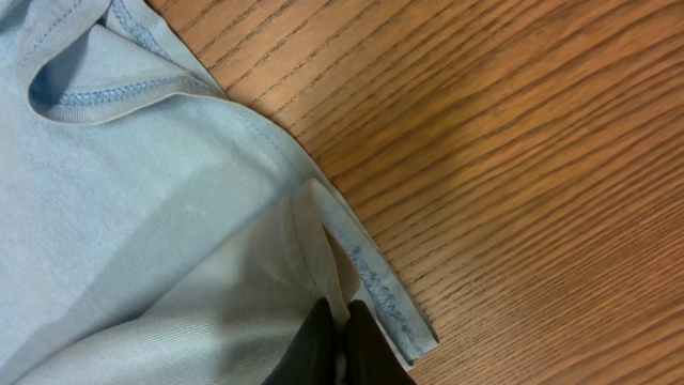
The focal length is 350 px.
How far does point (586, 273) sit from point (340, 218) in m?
0.13

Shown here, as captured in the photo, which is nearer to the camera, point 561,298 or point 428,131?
point 428,131

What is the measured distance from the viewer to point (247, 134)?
0.16 meters

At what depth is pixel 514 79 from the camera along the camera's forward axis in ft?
0.51

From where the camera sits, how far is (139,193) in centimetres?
16.4

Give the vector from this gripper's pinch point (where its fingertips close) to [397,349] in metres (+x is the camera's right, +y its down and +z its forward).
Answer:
(0.032, 0.050, 0.092)

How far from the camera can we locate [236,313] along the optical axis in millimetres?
178

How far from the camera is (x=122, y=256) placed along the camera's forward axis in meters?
0.17

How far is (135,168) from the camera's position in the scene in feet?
0.53

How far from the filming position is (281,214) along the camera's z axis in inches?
6.56

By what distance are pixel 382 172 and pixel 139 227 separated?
12.1 cm

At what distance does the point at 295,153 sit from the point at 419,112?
0.196 ft

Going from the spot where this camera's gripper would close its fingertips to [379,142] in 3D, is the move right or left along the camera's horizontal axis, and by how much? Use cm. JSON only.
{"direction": "right", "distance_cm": 1.9}

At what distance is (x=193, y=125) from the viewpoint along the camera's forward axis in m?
0.16

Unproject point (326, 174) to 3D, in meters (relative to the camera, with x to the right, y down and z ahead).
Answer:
(-0.006, -0.008, 0.165)

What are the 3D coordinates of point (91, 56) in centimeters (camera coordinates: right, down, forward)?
(-10.5, -5.7, 14.6)

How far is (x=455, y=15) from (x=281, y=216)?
11.9 cm

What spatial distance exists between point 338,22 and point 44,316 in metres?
0.21

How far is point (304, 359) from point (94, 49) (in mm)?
157

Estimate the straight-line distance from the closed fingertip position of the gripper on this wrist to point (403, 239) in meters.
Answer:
0.09

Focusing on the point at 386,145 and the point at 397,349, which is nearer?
the point at 386,145

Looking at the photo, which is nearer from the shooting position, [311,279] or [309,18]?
[309,18]

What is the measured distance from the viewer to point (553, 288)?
18.0 centimetres

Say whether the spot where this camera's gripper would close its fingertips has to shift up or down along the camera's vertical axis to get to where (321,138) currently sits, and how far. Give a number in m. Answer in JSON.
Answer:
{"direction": "up", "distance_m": 0.059}

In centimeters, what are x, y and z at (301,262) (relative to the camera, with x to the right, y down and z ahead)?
(-1.8, 3.5, 17.1)
